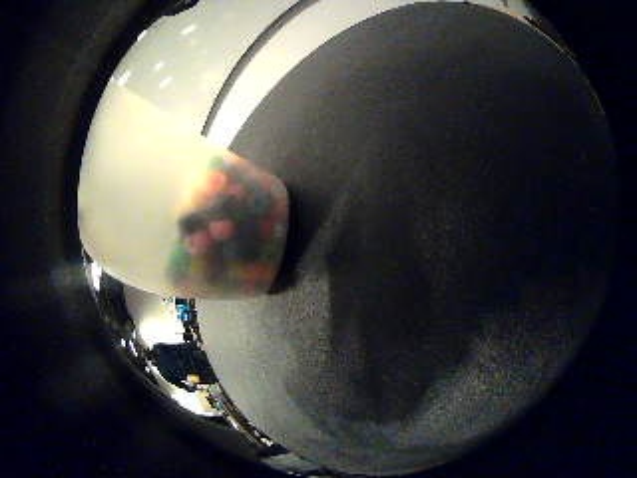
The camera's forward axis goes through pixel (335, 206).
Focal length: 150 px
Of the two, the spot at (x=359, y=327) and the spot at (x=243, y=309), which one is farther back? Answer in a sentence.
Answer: That would be the spot at (x=243, y=309).
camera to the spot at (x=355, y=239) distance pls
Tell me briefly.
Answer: About 0.047 m.
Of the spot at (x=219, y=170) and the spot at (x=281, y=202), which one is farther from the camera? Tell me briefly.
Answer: The spot at (x=281, y=202), I'd say.
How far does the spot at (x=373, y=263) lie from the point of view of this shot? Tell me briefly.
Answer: 0.041 m, roughly.
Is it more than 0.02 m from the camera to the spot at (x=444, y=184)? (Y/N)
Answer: Y
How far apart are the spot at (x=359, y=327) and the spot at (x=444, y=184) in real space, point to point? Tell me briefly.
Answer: approx 0.047 m
